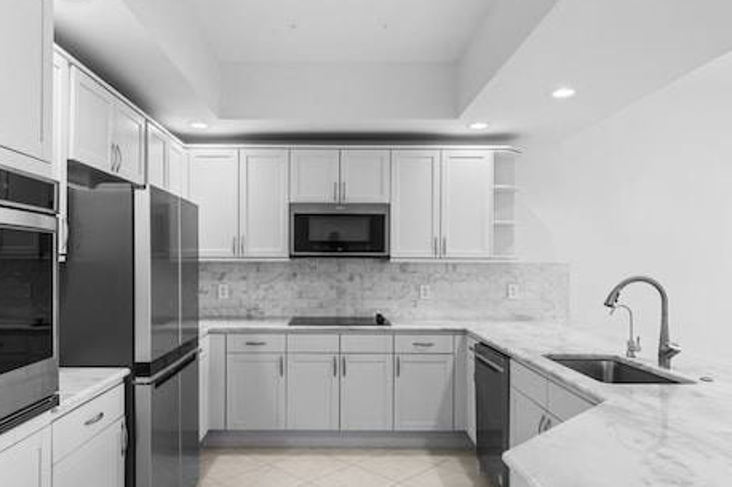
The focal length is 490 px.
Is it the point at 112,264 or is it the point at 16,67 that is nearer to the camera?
the point at 16,67

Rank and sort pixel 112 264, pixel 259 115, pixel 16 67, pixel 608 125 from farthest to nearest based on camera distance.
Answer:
pixel 608 125
pixel 259 115
pixel 112 264
pixel 16 67

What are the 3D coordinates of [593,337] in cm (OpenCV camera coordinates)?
(146, 61, 328)

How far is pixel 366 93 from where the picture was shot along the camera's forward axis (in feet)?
12.2

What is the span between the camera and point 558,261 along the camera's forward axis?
449 centimetres

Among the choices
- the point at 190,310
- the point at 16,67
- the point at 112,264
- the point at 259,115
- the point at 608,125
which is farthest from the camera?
the point at 608,125

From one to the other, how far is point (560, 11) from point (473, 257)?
2267 mm

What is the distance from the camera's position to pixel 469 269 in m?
4.38

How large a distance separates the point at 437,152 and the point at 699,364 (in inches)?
93.8

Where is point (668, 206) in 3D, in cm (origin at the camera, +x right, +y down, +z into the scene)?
(270, -32, 462)

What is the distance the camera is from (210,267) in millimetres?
4242

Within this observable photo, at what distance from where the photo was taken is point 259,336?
3.66 m

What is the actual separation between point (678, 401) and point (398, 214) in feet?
8.47

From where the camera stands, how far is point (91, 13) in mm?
2036

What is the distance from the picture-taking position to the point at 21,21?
4.60 feet

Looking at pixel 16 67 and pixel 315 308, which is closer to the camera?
pixel 16 67

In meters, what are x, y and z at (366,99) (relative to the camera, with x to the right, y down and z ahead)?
(0.00, -1.07, 3.72)

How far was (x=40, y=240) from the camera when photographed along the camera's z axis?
1.45m

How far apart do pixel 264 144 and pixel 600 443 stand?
3.39m

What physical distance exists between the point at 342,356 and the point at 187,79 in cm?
218

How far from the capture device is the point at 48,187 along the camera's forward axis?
1479 millimetres

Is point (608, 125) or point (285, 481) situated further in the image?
point (608, 125)

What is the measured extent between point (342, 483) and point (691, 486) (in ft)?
8.03
